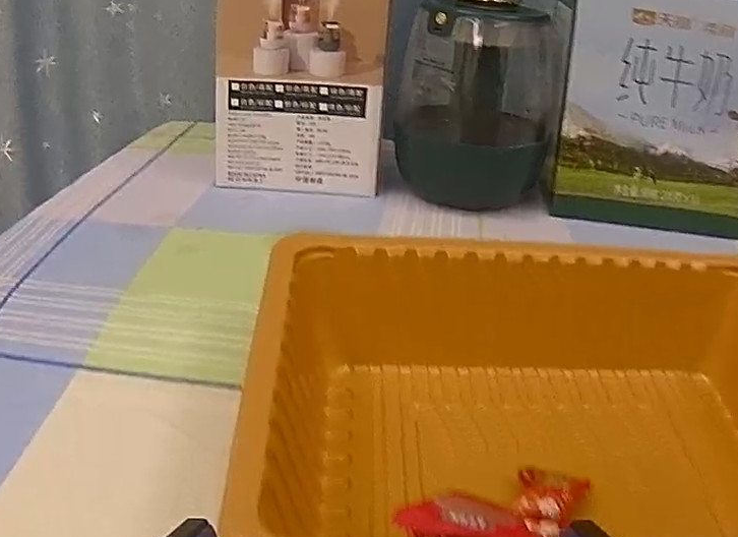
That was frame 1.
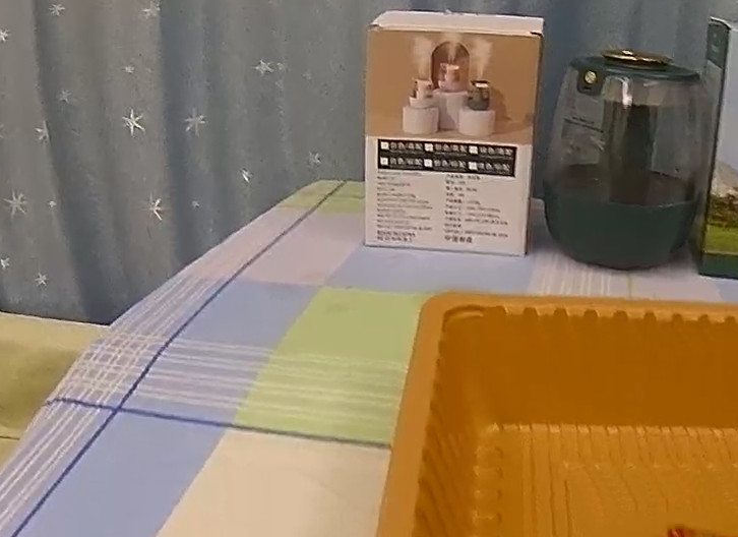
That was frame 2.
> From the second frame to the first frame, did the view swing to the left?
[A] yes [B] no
B
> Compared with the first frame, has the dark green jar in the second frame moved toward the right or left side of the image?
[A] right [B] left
A
